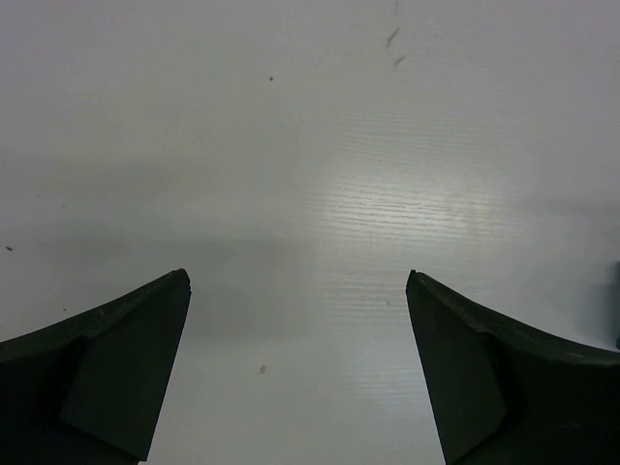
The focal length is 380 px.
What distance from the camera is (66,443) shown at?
0.077 meters

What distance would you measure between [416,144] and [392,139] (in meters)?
0.018

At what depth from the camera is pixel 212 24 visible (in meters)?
0.260

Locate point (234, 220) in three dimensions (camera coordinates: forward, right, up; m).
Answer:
(0.271, -0.056, 0.009)

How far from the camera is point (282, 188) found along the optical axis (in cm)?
27.3

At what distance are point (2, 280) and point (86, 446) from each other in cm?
23.6

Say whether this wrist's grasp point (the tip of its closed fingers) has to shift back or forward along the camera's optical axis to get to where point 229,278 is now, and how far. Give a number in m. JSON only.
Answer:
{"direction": "forward", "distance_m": 0.124}

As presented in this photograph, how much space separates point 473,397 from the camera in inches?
3.54

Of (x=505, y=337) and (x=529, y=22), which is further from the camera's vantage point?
(x=529, y=22)

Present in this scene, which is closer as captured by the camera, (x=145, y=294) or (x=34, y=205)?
(x=145, y=294)

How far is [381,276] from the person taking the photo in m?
0.287

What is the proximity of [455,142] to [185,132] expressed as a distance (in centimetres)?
19.8

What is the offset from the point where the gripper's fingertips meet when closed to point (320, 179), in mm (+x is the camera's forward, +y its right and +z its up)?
(127, 11, 57)

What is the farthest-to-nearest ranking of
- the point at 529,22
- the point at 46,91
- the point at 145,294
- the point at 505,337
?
1. the point at 529,22
2. the point at 46,91
3. the point at 145,294
4. the point at 505,337

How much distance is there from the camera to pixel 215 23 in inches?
10.24

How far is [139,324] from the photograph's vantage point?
0.107 m

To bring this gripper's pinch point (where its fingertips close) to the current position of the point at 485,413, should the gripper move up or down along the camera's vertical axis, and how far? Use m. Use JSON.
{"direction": "down", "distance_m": 0.022}

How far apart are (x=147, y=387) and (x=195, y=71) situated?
219 millimetres

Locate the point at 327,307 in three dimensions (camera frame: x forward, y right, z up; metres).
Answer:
(0.283, 0.011, -0.056)

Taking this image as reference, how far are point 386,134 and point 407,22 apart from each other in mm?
83

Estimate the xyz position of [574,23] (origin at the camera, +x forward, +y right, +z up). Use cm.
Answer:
(29.2, 20.3, 16.2)

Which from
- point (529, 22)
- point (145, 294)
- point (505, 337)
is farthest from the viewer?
point (529, 22)

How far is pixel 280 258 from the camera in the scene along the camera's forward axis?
10.89 inches

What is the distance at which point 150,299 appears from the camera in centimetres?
11.5

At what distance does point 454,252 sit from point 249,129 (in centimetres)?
18.0

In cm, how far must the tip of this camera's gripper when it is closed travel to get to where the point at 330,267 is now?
13.4

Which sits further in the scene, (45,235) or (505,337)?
(45,235)
